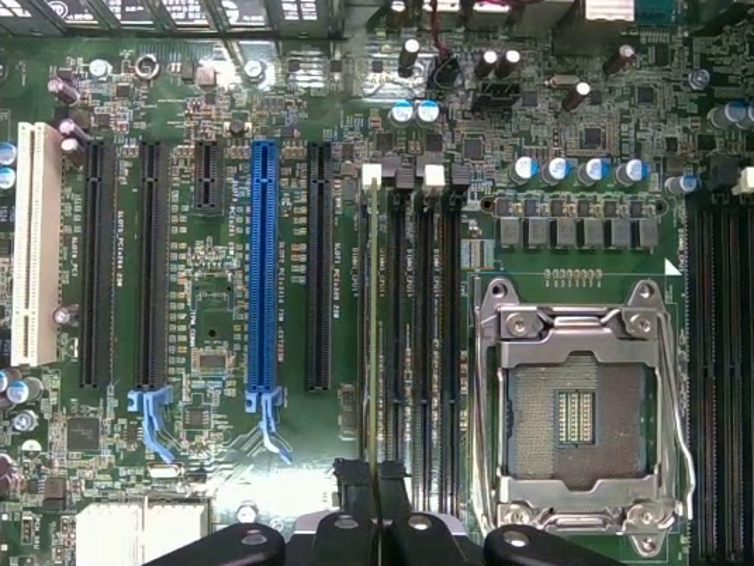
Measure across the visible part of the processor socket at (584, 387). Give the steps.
True size ≈ 8.3 cm
Edges: (582, 531), (586, 306)
Apparent size = √((586 - 582)² + (531 - 306)²) = 225 px
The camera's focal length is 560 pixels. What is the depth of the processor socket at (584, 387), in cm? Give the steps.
Depth = focal length × true size / apparent size = 560 × 8.3 / 225 = 20.7 cm
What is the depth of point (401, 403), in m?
0.20
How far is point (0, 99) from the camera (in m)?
0.21
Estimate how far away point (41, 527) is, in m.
0.20
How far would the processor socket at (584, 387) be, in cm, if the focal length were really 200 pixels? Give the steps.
Depth = focal length × true size / apparent size = 200 × 8.3 / 225 = 7.4 cm
